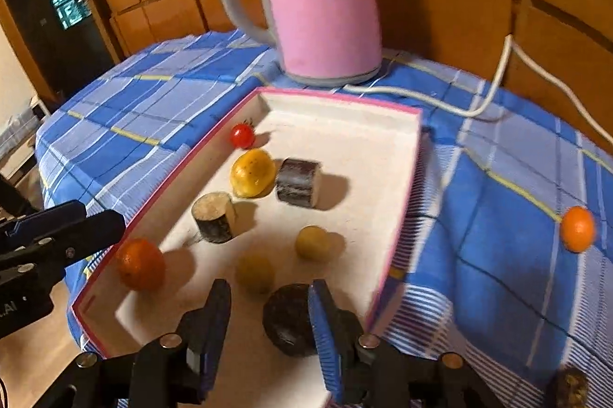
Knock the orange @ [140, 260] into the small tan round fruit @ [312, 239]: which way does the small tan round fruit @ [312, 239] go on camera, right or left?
right
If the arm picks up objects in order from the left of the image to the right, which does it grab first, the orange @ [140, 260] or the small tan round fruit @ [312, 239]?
the orange
